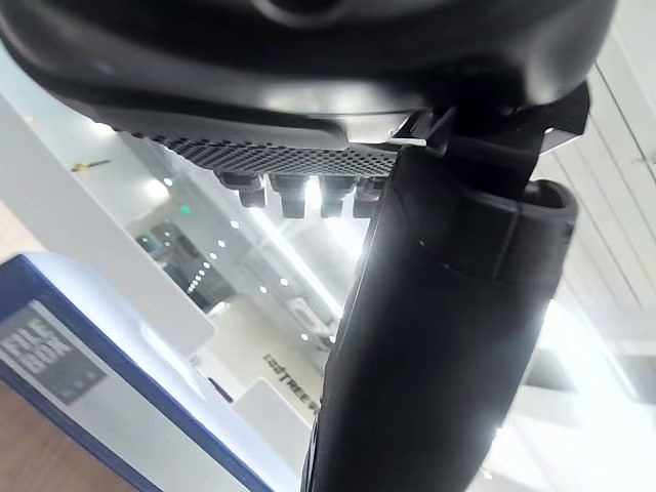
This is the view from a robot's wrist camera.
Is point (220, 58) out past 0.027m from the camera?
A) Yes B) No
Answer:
A)
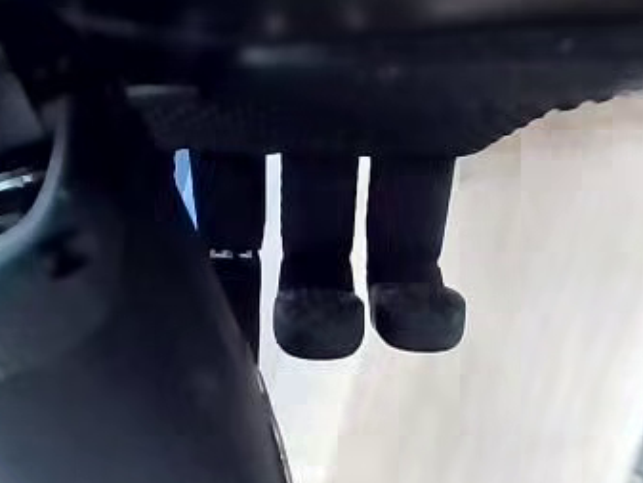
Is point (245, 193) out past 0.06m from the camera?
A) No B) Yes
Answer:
B)
